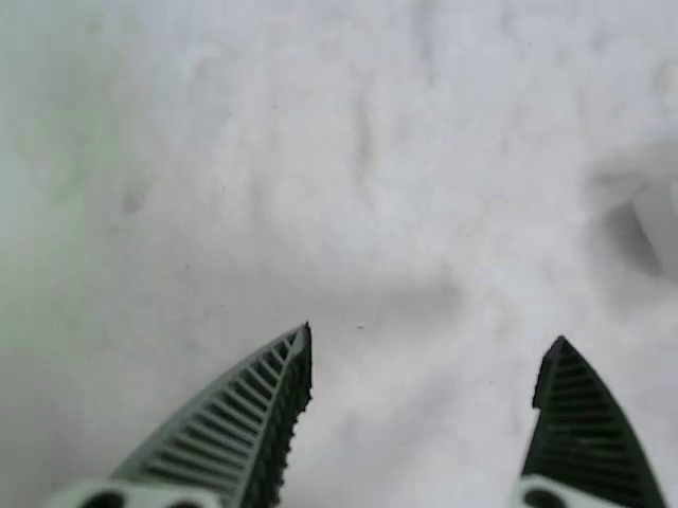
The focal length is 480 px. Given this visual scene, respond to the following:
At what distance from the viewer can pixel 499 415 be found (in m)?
0.14

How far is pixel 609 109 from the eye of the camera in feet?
0.41

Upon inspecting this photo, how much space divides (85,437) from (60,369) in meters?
0.02

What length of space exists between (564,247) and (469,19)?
65 millimetres

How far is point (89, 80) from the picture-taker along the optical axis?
13.8 cm

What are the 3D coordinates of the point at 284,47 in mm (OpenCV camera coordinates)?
(-12, -55, 132)

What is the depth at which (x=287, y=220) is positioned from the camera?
13.6 cm

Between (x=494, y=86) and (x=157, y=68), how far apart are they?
93 millimetres

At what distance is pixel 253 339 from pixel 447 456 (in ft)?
0.21

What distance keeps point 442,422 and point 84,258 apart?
114 millimetres

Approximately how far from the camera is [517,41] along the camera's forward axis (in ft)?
0.41

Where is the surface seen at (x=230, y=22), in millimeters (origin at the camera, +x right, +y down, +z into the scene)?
(-27, -62, 133)

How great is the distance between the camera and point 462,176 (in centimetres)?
13.1

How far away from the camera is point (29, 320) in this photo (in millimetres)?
145

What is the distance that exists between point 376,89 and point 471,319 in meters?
0.07

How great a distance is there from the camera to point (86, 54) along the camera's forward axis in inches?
5.43

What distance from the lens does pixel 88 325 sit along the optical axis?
144 millimetres

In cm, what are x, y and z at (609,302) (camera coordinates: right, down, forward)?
(7.6, 1.5, 13.1)
